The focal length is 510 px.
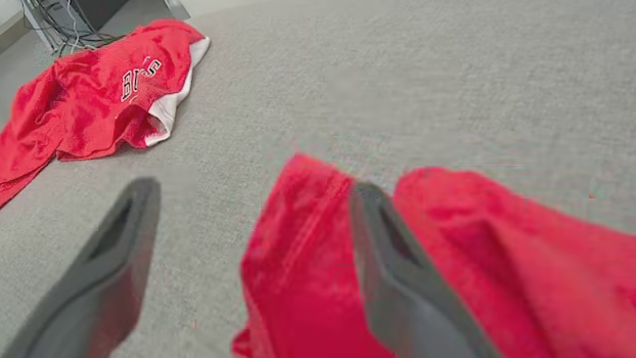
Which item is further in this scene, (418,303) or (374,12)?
(374,12)

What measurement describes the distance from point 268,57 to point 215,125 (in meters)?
0.082

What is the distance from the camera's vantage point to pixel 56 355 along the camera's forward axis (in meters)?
0.063

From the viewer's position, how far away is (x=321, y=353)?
17.4 centimetres

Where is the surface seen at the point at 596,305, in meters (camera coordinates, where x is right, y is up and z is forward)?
(0.079, -0.036, 0.152)

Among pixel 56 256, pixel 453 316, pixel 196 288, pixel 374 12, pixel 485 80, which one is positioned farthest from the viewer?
pixel 374 12

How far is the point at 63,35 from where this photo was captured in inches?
76.62

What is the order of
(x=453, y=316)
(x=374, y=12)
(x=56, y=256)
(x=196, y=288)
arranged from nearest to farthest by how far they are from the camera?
(x=453, y=316), (x=196, y=288), (x=56, y=256), (x=374, y=12)

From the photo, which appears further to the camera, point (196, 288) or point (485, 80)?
point (485, 80)

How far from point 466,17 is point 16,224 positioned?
0.356 meters

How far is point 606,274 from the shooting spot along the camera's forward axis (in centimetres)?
16.0

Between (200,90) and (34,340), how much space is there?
342 mm

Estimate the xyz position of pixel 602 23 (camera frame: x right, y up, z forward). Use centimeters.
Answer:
(14.0, 7.8, 26.1)

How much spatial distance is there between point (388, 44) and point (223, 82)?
0.432 feet

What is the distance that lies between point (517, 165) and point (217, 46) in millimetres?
316

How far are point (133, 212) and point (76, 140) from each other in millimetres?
348

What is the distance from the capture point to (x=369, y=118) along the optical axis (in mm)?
273

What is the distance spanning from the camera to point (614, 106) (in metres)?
0.216

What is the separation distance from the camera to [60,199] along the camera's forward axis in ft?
1.171

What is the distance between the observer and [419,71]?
28.8 cm

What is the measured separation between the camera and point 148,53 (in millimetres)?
436

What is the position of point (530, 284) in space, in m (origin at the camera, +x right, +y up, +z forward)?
(0.065, -0.033, 0.164)

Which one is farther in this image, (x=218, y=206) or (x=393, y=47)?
(x=393, y=47)
